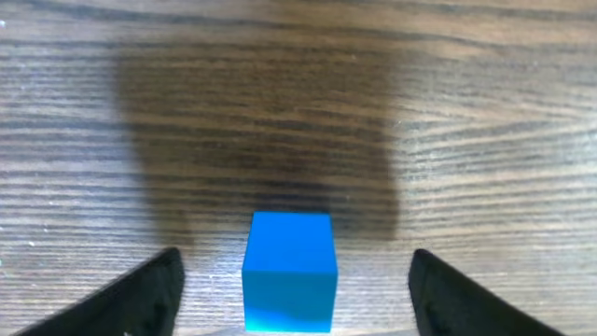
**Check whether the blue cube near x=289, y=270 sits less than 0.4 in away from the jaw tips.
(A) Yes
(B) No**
(B) No

